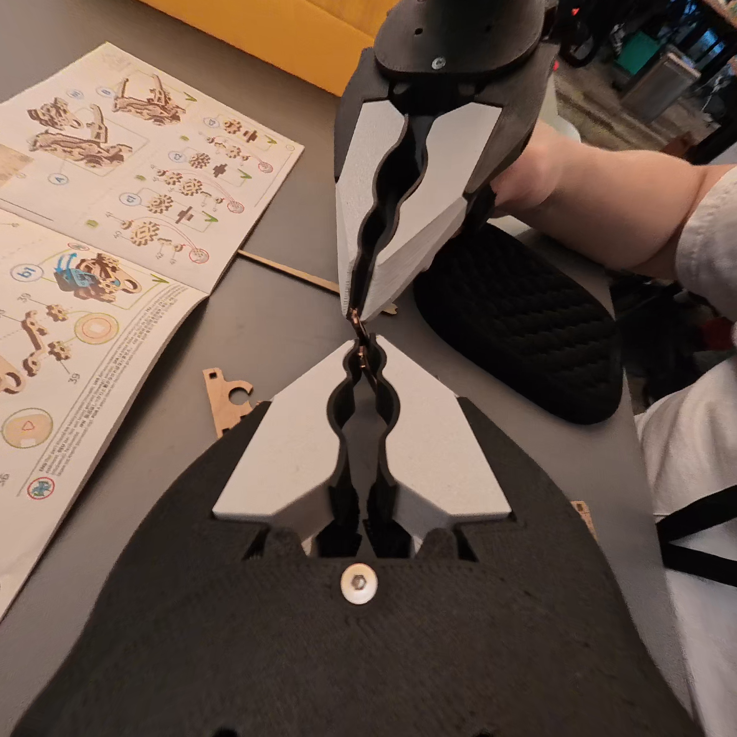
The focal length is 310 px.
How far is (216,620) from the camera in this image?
0.046 metres

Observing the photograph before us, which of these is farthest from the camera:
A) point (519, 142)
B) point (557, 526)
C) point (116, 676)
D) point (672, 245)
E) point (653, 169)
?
point (672, 245)

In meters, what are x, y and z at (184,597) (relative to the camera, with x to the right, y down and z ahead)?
(-0.029, 0.036, 0.049)

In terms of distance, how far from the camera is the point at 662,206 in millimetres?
263

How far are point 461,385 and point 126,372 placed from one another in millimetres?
184

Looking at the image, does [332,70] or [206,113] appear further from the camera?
[332,70]

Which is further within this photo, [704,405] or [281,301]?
[704,405]

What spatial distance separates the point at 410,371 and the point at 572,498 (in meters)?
0.176

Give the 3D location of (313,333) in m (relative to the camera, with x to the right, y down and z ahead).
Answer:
(-0.033, -0.021, 0.185)

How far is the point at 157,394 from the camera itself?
0.477 feet

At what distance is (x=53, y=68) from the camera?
7.50 inches

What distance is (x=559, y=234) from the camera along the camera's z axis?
28.8cm

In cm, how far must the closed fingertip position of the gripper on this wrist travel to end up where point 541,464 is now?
15.0

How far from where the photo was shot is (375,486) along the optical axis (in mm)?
163

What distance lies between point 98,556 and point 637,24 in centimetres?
518.9

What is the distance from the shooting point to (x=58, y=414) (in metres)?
0.122

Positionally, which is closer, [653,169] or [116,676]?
[116,676]

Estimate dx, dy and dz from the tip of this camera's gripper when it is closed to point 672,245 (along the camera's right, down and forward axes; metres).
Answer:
(0.279, -0.098, 0.131)

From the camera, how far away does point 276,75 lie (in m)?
0.262

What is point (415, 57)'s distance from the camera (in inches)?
5.43

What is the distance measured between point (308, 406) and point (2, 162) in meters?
0.213

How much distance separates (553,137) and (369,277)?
17.9cm

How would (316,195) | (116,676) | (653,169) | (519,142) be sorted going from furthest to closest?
(653,169) → (316,195) → (519,142) → (116,676)

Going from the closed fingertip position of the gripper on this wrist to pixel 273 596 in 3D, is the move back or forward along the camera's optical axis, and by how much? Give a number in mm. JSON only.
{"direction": "back", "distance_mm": 104}

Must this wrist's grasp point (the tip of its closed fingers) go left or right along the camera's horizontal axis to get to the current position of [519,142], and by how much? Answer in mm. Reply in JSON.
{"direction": "right", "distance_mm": 60}

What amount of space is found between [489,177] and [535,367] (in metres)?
0.133

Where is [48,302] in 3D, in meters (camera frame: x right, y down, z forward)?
(-0.135, -0.028, 0.131)
